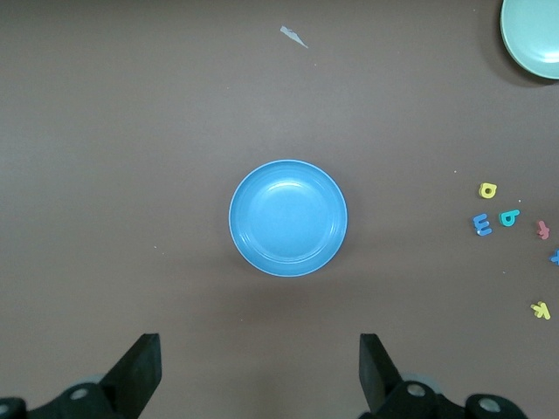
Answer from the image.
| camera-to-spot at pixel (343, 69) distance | 56 cm |
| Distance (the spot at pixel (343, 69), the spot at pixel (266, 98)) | 14 cm |
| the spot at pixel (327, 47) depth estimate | 56 cm |
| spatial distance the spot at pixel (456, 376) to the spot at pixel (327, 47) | 63 cm |
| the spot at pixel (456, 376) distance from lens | 61 cm |
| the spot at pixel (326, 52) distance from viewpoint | 56 cm |
